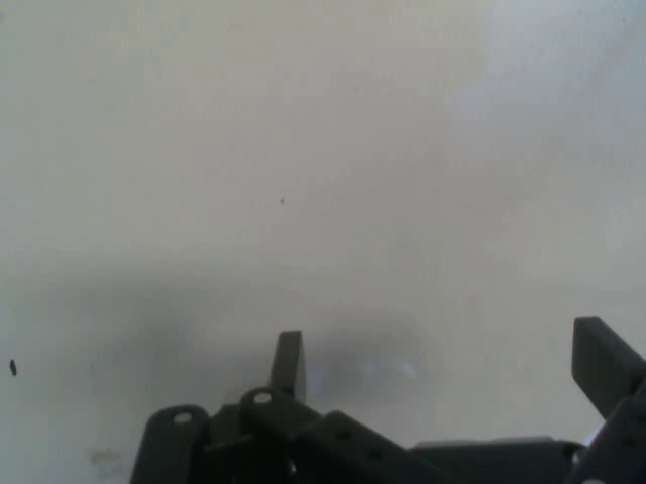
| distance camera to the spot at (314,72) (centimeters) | 24.6 |
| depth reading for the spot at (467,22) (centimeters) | 24.6 |
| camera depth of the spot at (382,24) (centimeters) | 24.4 |
